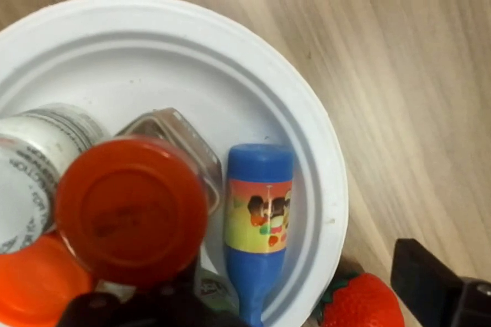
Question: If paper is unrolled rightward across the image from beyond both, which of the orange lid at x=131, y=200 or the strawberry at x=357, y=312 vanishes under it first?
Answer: the orange lid

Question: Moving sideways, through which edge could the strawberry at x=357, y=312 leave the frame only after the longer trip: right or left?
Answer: left

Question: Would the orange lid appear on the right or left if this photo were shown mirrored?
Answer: right

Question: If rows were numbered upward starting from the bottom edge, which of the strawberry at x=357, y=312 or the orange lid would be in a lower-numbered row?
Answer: the strawberry

